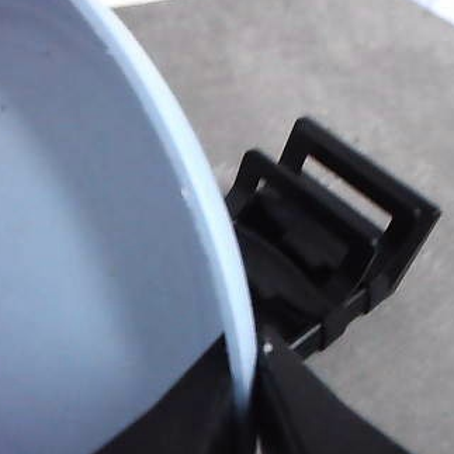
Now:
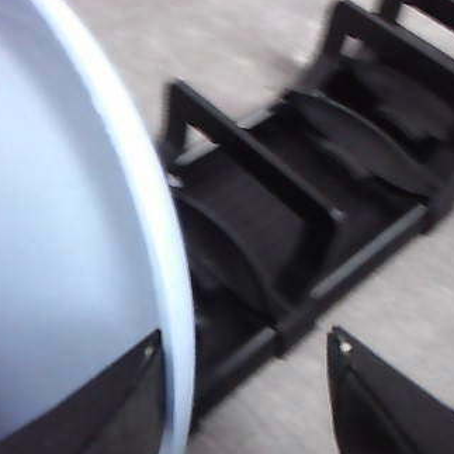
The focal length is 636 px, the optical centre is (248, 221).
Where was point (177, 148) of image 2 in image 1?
hidden
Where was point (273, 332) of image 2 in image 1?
hidden
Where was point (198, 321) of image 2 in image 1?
hidden
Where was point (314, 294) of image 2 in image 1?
hidden
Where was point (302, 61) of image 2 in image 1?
hidden
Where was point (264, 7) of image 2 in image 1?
hidden
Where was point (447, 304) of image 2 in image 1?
hidden
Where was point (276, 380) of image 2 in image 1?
out of view
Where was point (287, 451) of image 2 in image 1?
out of view
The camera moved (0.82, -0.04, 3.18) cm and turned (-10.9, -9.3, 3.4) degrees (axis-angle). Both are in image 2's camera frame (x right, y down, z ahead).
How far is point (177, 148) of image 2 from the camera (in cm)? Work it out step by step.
Match in image 1: hidden, so can't triangulate
Depth by eye ≈ 32.0 cm
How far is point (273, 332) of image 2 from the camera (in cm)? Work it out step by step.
Match in image 1: hidden, so can't triangulate
Depth by eye ≈ 27.9 cm
